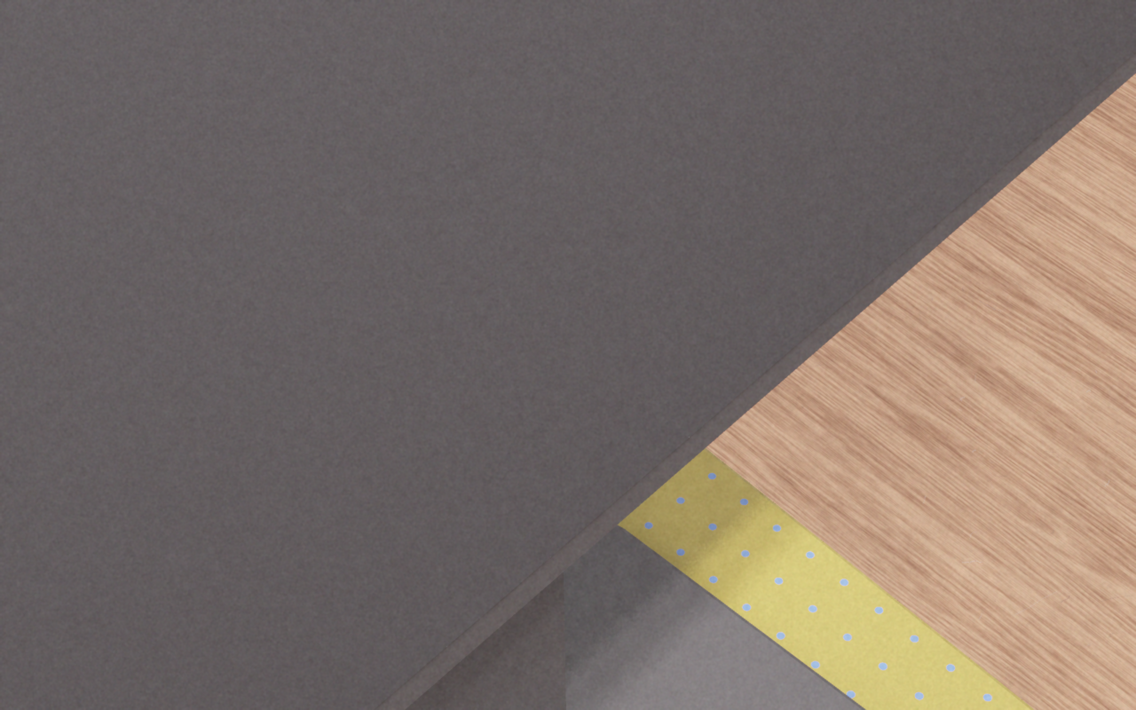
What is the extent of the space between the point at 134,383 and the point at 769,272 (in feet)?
0.65

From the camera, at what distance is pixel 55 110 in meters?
0.30

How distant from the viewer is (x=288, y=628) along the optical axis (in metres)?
0.43

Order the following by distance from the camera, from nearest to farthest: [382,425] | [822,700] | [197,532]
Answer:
[197,532] → [382,425] → [822,700]

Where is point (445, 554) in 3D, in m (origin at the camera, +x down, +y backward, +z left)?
(0.042, -0.461, 0.026)

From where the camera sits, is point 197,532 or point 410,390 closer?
point 197,532

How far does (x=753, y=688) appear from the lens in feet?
2.11

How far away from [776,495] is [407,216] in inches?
54.32

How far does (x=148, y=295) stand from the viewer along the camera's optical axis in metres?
0.34

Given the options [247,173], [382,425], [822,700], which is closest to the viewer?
[247,173]

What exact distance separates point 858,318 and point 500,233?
1478mm

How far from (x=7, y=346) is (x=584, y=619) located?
1.175 ft

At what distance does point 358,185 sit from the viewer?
367 millimetres

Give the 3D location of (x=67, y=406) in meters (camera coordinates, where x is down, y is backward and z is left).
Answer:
(0.008, -0.341, 0.077)

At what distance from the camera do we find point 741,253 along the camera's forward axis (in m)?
0.49

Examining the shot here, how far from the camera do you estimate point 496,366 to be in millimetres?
435

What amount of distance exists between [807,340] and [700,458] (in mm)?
171

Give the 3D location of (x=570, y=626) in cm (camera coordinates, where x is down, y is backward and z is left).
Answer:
(8.1, -65.9, -0.1)

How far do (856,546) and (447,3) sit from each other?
1.39 metres

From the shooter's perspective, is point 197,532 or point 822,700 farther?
point 822,700

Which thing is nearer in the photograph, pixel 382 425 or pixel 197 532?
pixel 197 532

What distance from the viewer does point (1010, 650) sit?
5.401 feet

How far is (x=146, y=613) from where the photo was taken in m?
0.39
